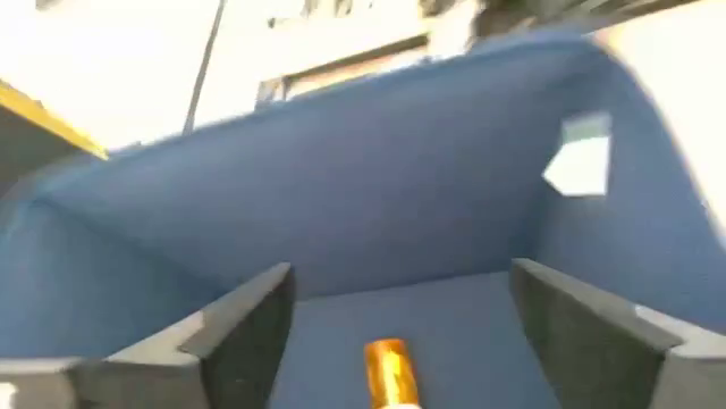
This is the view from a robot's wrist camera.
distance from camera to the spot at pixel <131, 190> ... 25.0cm
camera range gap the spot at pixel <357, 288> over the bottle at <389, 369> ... 6.6cm
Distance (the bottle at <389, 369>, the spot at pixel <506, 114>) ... 23.8cm
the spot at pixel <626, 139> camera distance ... 16.9cm
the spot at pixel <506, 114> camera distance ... 20.8cm
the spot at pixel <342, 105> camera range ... 20.3cm
